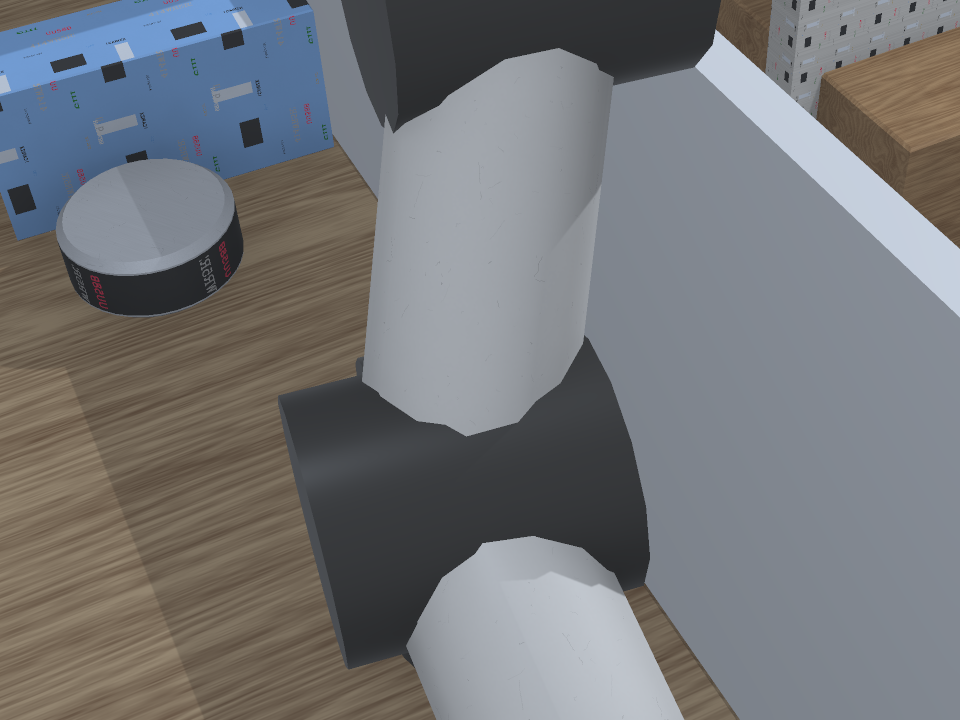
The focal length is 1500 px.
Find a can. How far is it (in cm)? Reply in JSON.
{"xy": [150, 237], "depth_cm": 69.7}
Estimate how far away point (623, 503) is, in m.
0.30
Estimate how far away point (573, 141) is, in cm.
29.2
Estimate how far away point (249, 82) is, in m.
0.75
